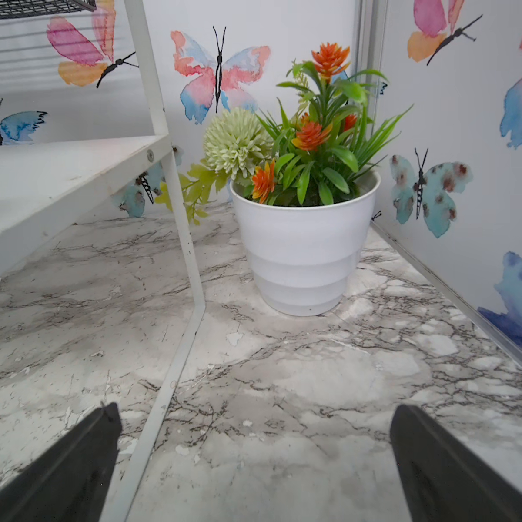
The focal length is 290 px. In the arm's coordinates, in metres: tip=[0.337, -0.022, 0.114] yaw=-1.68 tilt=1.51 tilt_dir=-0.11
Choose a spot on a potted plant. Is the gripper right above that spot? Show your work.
Potted plant: pixel (282, 196)
Going straight down, the gripper lands: below the picture
Offset right in the picture ≈ 0.028 m
Offset up in the picture ≈ 0.174 m
Picture right, in the arm's axes = (cos(yaw), sin(yaw)) = (cos(-1.68), sin(-1.68)) = (-0.109, -0.994)
Picture up, in the arm's axes = (-sin(yaw), cos(yaw)) = (0.994, -0.109)
Move = offset right × picture right + offset up × picture up = 0.028 × (-0.109, -0.994) + 0.174 × (0.994, -0.109) = (0.170, -0.047) m
Goal = tip + move = (0.337, -0.022) + (0.170, -0.047) = (0.507, -0.069) m
Length of the move = √(0.170² + (-0.047)²) = 0.176 m
Lined up (within 0.02 m)? 0.176 ≥ 0.02, so no
